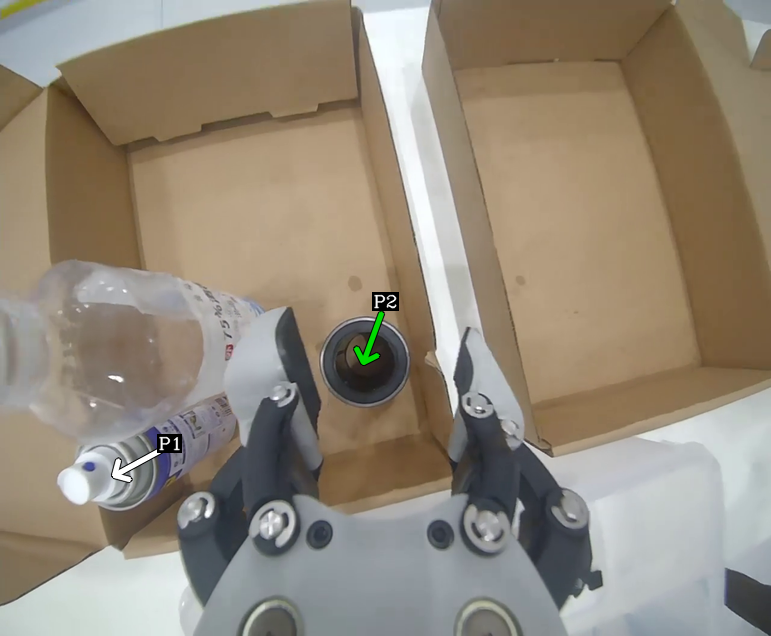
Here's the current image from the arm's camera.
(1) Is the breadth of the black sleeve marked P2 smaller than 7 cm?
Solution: yes
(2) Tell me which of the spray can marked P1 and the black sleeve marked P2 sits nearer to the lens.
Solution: The spray can, I think.
